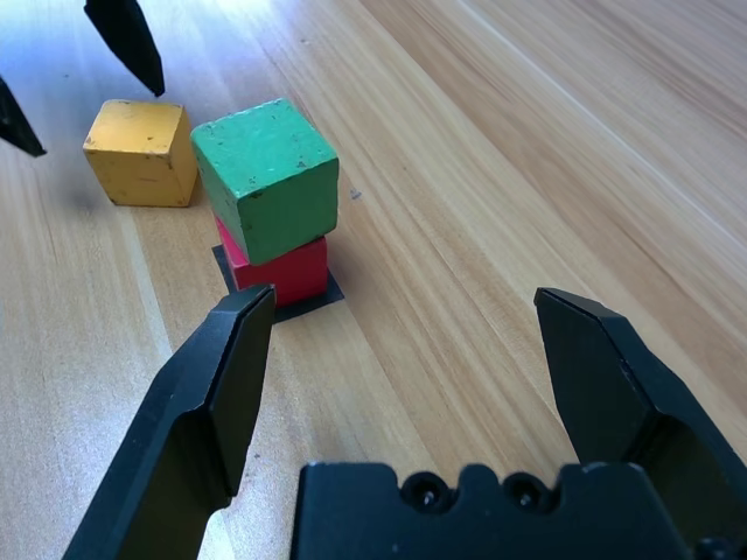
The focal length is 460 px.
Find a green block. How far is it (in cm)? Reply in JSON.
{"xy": [269, 168], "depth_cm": 15.8}
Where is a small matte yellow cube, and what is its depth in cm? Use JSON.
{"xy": [135, 146], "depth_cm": 21.7}
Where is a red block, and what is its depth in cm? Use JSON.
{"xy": [297, 274], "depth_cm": 20.3}
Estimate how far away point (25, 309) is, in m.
0.208
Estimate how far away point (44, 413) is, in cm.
18.3
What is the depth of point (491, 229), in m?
0.257
